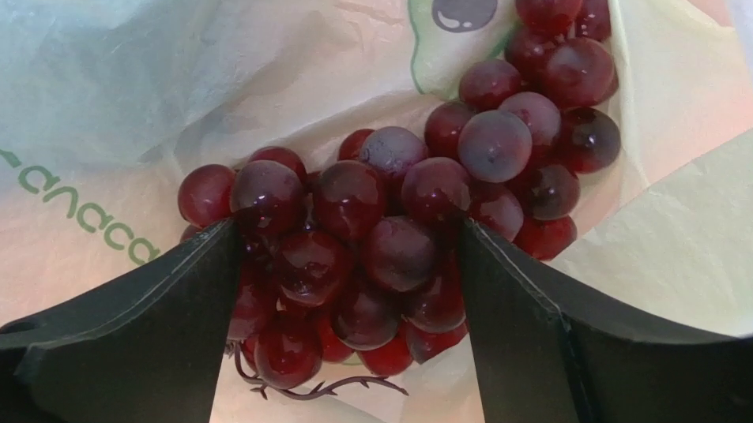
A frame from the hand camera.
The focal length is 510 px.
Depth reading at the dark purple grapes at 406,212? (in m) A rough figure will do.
0.15
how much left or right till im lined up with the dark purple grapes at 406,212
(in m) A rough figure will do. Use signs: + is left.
-0.02
